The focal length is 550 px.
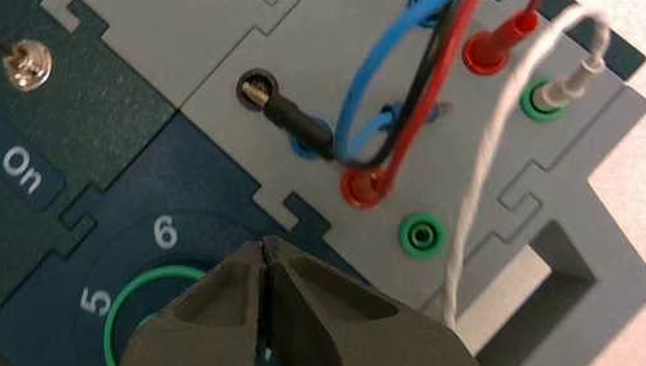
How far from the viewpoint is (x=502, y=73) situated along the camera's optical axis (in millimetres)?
181

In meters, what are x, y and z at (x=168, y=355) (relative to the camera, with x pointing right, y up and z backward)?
(-0.022, -0.024, -0.075)

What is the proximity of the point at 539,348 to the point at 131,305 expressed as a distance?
0.401 feet

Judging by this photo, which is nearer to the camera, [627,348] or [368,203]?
[368,203]

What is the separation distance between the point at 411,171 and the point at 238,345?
109mm

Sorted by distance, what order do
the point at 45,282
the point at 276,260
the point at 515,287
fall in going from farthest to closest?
1. the point at 515,287
2. the point at 45,282
3. the point at 276,260

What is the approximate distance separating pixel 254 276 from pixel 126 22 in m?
0.110

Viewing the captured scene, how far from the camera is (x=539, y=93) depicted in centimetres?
17.7

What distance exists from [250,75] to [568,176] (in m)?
0.102

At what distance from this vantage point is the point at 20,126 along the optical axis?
6.70 inches

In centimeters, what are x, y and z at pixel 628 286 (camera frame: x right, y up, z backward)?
(8.9, -3.1, -18.2)

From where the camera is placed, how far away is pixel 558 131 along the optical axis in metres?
0.181

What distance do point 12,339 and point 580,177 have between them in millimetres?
186

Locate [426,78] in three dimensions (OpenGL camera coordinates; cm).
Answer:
(1.7, 1.8, -9.6)

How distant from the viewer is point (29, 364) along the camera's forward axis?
0.550ft

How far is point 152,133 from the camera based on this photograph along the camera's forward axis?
0.173 metres

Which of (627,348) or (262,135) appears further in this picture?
(627,348)

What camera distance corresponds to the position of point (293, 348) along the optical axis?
11.2 centimetres

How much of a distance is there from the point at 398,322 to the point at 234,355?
2.8 cm

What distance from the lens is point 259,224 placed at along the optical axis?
17.5 centimetres

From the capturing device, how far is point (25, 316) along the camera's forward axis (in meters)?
0.168

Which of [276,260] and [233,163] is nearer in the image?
[276,260]

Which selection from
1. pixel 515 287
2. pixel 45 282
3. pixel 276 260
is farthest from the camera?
pixel 515 287
